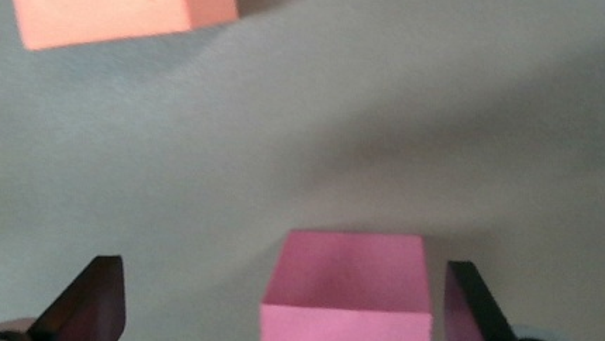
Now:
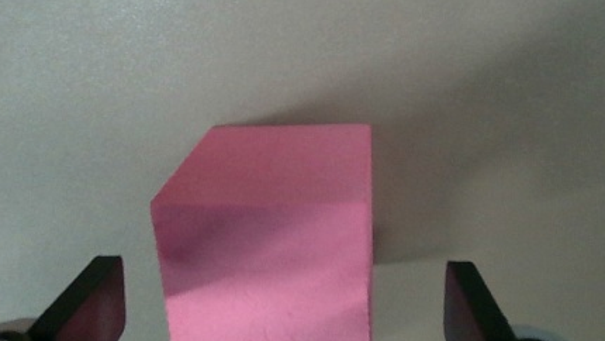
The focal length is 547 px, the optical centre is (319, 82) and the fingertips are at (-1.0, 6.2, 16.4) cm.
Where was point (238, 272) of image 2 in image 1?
out of view
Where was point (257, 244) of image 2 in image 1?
out of view
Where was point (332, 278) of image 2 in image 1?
out of view
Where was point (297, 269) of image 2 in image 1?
out of view
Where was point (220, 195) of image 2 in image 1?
[313, 300]
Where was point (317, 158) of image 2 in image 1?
[382, 268]
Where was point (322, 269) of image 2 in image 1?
out of view
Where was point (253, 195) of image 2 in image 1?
[337, 301]
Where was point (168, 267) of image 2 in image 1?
out of view
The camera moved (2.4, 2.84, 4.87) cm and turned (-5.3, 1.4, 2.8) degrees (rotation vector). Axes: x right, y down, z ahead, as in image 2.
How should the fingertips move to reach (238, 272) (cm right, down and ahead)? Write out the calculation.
Same point in image 1: out of view, so can't triangulate
Depth by eye ≈ 15.2 cm
Right of the camera = (x − centre x) × depth / focal length = (238 − 319) × 15.2 / 547 = -2.3 cm
Down from the camera = (y − centre y) × depth / focal length = (272 − 82) × 15.2 / 547 = 5.3 cm
From the fingertips = (right, down, depth) − fingertips = (-2.3, 5.3, 15.2) − (-1.0, 6.2, 16.4) = (-1.3, -0.9, -1.2) cm
Between the fingers? maybe
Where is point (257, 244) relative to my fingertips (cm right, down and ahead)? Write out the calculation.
Same point in image 1: out of view, so can't triangulate
Depth by eye ≈ 14.9 cm
Right of the camera = (x − centre x) × depth / focal length = (257 − 319) × 14.9 / 547 = -1.7 cm
Down from the camera = (y − centre y) × depth / focal length = (244 − 82) × 14.9 / 547 = 4.4 cm
From the fingertips = (right, down, depth) − fingertips = (-1.7, 4.4, 14.9) − (-1.0, 6.2, 16.4) = (-0.7, -1.8, -1.5) cm
Between the fingers? no
